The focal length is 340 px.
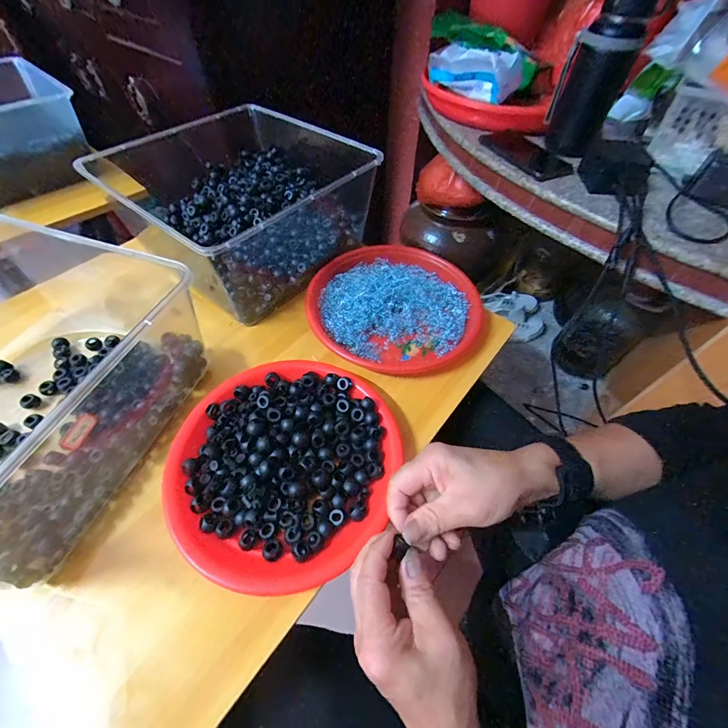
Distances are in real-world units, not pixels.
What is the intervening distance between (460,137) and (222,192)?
464 mm

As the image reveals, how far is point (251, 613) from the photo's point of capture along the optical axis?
0.969 ft

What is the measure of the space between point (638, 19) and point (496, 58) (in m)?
0.201

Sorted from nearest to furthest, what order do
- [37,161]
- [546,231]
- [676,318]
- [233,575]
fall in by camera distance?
[233,575] → [546,231] → [37,161] → [676,318]

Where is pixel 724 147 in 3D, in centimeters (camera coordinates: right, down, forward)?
(55.5, -33.4, 52.8)

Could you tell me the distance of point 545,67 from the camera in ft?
2.272

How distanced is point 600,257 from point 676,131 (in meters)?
0.247

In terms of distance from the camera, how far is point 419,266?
0.554 meters

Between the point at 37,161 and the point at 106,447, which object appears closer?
the point at 106,447

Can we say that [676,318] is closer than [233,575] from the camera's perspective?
No

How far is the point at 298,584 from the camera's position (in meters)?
0.286

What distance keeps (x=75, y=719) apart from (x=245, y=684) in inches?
5.09

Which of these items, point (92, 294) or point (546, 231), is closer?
point (92, 294)

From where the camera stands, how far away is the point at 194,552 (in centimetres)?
30.0

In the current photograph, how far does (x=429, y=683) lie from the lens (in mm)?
202

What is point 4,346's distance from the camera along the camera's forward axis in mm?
453

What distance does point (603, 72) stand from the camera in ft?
1.881

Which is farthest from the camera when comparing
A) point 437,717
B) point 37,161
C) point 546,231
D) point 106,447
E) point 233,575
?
point 37,161

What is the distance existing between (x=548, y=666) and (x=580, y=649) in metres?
0.023

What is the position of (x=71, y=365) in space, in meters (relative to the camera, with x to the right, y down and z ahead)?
(-0.363, 0.002, 0.426)

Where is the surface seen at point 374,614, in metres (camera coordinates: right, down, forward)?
(0.006, 0.161, 0.220)

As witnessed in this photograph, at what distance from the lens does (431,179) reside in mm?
936

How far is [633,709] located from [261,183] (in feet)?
2.087
